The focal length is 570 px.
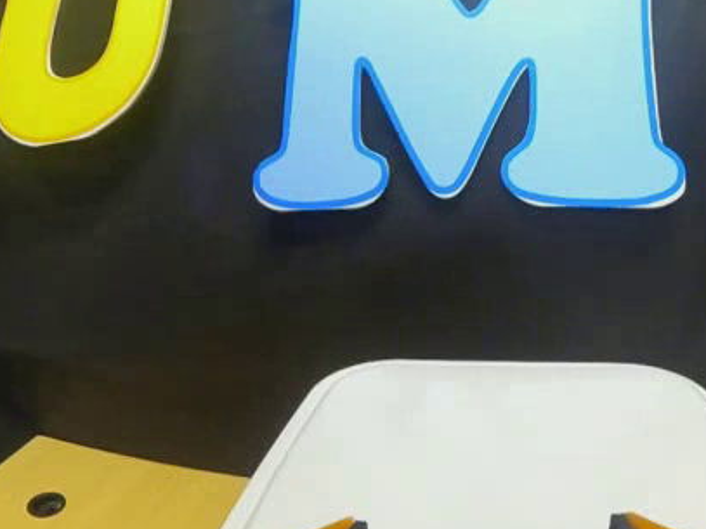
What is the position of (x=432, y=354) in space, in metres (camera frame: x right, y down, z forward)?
(0.070, 0.091, 0.483)

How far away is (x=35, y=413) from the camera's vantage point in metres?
0.657

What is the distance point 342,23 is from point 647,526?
1.450 feet

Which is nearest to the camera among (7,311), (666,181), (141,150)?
(666,181)

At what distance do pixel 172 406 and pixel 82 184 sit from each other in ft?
0.931

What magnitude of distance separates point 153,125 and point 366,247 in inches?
9.69

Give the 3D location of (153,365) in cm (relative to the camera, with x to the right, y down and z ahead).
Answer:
(-22.0, 11.6, 56.6)

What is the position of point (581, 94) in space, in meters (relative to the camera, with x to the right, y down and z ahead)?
(0.169, -0.153, 0.385)

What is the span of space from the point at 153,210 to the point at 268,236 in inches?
4.95

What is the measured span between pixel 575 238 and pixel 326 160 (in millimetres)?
215

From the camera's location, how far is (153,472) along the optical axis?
1.984ft

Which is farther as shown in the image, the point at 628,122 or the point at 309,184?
the point at 309,184

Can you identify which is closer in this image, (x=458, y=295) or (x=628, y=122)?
(x=628, y=122)

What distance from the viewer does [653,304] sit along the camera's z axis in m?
0.429

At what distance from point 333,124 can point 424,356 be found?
240 millimetres

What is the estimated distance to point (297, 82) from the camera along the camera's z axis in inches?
17.43

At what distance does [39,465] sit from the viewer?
609mm

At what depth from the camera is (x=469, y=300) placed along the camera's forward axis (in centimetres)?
46.0

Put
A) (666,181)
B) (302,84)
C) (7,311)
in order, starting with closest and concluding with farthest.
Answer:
(666,181)
(302,84)
(7,311)

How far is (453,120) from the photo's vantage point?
1.341 feet

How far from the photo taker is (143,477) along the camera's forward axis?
592mm

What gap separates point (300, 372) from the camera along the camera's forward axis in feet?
1.711
